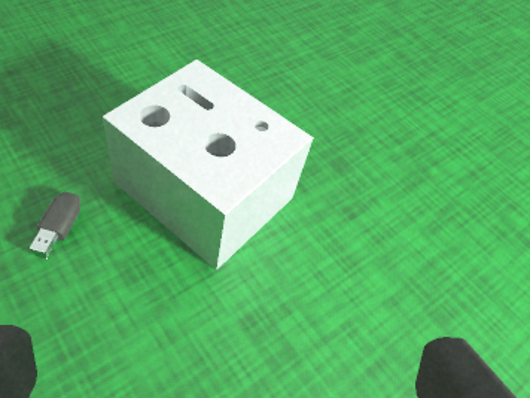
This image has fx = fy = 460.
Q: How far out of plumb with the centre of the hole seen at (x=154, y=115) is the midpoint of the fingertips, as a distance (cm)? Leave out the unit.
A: 14.2
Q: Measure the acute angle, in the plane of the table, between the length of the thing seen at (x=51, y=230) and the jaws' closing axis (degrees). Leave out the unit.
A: 77
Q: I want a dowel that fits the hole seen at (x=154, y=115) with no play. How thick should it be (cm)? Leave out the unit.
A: 1.5
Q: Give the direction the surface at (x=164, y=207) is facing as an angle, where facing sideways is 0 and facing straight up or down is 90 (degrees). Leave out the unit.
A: 0
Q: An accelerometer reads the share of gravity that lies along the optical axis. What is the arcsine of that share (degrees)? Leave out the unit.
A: 53
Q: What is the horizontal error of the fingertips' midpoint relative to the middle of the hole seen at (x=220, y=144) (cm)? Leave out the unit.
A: 12.4
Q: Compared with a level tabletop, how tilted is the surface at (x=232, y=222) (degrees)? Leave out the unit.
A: 90
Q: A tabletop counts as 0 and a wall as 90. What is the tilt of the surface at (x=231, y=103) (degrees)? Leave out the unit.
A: 0
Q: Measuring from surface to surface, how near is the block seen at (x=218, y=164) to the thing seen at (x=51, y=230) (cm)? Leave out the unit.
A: 2.2
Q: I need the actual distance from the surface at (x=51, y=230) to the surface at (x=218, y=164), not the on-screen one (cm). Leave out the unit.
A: 9.1
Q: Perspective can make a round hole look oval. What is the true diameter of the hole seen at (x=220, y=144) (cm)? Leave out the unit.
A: 1.5
